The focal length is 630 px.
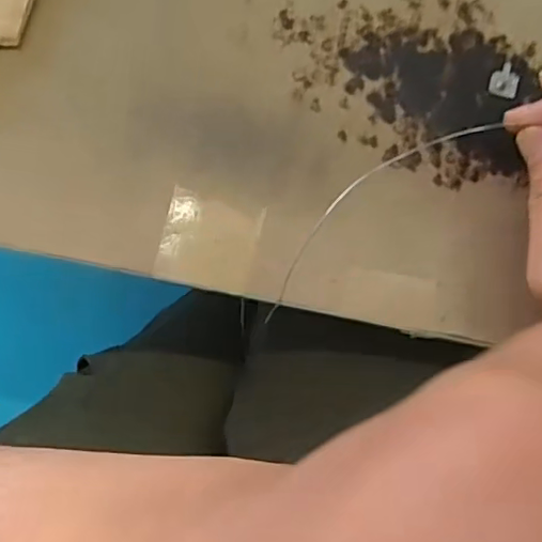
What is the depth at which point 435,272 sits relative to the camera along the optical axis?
1.031 feet

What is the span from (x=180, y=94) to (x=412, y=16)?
4.74 inches

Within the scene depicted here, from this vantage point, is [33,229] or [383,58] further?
[383,58]

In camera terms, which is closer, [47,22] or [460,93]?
[47,22]

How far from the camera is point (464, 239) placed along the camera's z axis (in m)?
0.317

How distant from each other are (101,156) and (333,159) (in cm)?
11.2

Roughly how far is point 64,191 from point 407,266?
0.551ft

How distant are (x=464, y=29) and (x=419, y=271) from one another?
0.398ft

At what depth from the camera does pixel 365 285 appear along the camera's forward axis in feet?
1.017

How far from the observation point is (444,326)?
1.019ft

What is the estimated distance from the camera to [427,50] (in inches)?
12.63

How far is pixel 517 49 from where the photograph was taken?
327mm

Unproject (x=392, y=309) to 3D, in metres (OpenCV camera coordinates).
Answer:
(0.058, 0.018, 0.311)

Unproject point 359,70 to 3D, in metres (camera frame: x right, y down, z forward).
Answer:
(0.042, -0.098, 0.315)

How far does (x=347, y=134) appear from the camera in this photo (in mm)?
312

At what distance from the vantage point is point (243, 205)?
0.995 feet

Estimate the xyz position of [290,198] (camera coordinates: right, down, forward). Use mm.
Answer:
(9, -35, 307)

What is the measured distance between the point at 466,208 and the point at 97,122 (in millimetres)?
182

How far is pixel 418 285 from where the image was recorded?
12.33 inches

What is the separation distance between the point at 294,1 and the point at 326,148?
7.4 centimetres
